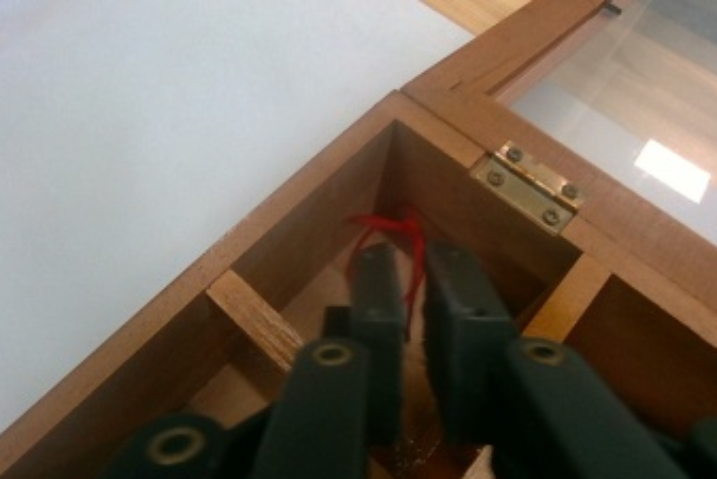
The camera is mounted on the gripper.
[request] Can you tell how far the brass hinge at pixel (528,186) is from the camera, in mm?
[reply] 112 millimeters.
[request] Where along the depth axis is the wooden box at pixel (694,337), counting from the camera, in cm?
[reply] The wooden box at pixel (694,337) sits about 9.7 centimeters away.
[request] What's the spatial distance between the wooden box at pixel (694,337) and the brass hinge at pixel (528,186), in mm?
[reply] Roughly 48 millimeters in a straight line.
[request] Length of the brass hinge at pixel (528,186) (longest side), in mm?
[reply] My estimate is 24 millimeters.
